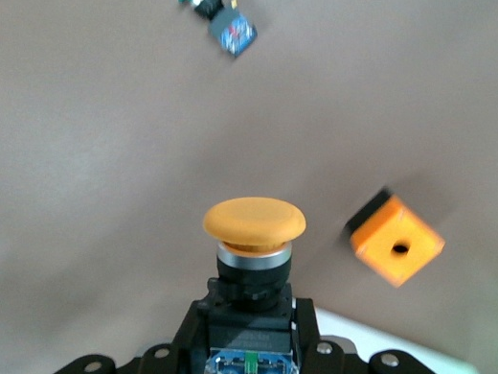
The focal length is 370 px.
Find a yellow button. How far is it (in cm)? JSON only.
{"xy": [251, 222], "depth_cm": 13.9}
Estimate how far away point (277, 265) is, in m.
0.141
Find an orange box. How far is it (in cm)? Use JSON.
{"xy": [392, 240], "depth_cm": 42.8}
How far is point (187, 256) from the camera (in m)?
0.501
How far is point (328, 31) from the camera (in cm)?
39.2
